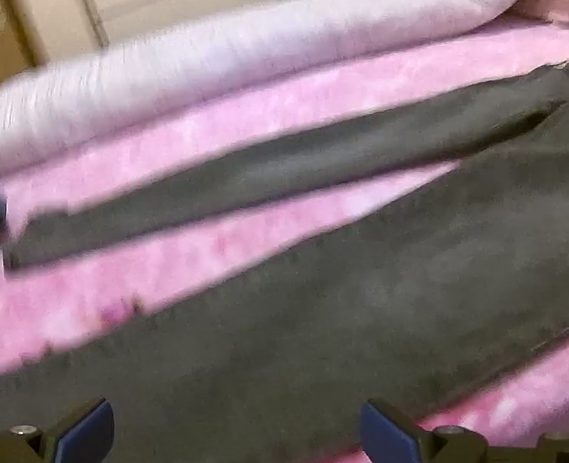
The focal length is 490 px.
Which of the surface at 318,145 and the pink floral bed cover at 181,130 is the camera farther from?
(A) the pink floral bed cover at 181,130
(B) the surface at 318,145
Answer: A
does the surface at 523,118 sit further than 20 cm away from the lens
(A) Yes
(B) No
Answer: A
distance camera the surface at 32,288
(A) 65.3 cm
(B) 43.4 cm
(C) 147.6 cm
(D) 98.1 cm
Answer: B
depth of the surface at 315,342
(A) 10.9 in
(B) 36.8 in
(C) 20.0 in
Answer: A
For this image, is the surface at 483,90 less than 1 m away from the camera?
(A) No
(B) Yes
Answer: B
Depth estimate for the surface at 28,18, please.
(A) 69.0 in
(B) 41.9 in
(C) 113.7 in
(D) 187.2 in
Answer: A
